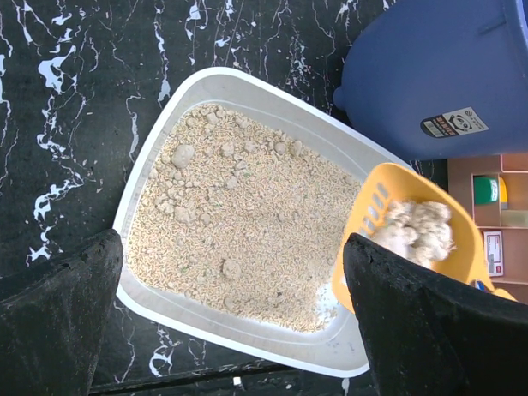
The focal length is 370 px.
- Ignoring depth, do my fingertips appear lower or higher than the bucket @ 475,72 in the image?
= Lower.
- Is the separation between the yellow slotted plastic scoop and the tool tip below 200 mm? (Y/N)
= Y.
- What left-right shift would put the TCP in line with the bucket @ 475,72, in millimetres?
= right: 204
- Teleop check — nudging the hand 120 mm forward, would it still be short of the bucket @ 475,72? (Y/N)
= Y.
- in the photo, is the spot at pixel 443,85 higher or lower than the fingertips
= Higher.
